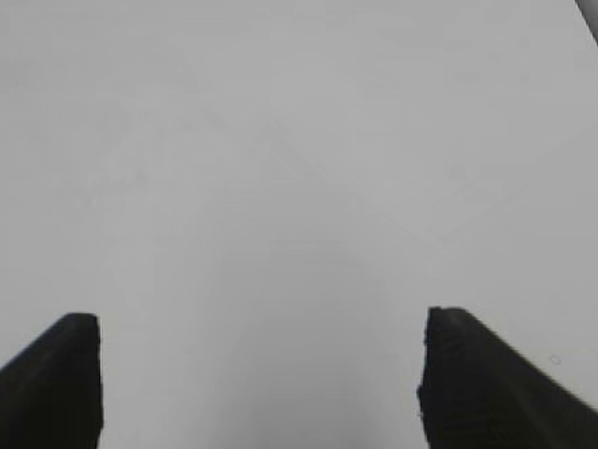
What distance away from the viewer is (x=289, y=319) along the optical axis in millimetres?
389

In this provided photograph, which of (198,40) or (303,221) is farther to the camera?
(198,40)

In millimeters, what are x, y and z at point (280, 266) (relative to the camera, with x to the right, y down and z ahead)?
(-12, 26, 409)

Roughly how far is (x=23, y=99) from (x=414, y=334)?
0.318 metres

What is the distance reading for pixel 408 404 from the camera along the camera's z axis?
0.365 metres

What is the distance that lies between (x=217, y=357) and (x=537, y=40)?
377 millimetres

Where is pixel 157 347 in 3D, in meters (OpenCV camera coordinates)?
(-0.079, 0.069, 0.372)

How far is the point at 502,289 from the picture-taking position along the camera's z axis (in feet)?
1.352

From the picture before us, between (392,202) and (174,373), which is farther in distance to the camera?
(392,202)

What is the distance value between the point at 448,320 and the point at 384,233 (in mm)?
319

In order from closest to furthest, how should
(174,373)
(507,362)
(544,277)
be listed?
1. (507,362)
2. (174,373)
3. (544,277)

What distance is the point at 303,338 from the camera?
38.2cm

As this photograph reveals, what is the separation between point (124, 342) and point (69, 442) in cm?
28.0

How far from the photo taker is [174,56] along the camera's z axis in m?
0.513

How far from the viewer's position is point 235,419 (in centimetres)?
35.2

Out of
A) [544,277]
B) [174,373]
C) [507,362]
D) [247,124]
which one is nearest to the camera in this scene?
[507,362]

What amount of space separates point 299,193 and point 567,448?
1.214 feet

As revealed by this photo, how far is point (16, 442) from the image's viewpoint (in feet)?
0.269

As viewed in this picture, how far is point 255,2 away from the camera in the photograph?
55.9 centimetres

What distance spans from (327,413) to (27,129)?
0.924 feet

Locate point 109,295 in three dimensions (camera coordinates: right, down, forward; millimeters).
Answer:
(-112, 42, 389)

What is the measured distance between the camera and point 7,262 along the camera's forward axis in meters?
0.396

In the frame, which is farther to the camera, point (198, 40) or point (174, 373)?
point (198, 40)
